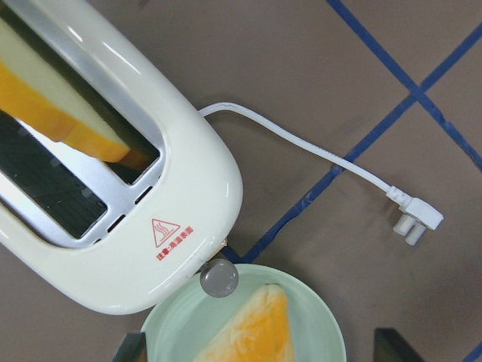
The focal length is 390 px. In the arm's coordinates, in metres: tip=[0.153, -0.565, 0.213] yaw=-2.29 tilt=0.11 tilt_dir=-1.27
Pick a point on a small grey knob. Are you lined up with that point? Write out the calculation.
Small grey knob: at (219, 275)
Where the gripper would land: (230, 257)
Error right in the picture: about -0.013 m
Error up in the picture: about 0.011 m, after correcting for the viewing angle (in raw pixels, the point is below the landing spot)
Picture right, in the arm's axes = (cos(yaw), sin(yaw)) = (cos(-2.29), sin(-2.29)) = (-0.659, -0.752)
Picture up, in the arm's axes = (-sin(yaw), cos(yaw)) = (0.752, -0.659)
Move = error right * picture right + error up * picture up = -0.013 * (-0.659, -0.752) + 0.011 * (0.752, -0.659) = (0.017, 0.003) m
New position = tip + move = (0.153, -0.565) + (0.017, 0.003) = (0.170, -0.562) m
Length of the move = sqrt(0.017^2 + 0.003^2) = 0.017 m
Lined up (within 0.02 m)? 0.017 < 0.02, so yes
